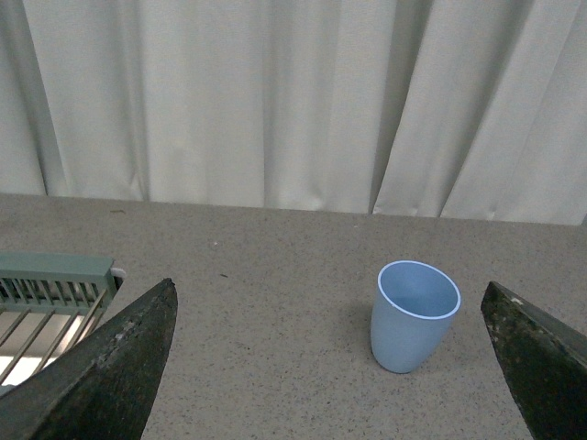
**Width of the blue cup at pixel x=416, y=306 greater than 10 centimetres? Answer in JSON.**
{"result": false}

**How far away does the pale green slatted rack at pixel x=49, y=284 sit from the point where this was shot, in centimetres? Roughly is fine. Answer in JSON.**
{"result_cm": 50}

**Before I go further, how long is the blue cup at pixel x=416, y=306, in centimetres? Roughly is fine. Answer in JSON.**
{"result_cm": 12}

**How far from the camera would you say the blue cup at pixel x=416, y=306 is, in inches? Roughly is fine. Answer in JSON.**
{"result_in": 16}

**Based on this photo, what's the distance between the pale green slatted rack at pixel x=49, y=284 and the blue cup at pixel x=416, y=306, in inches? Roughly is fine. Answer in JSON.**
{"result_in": 19}

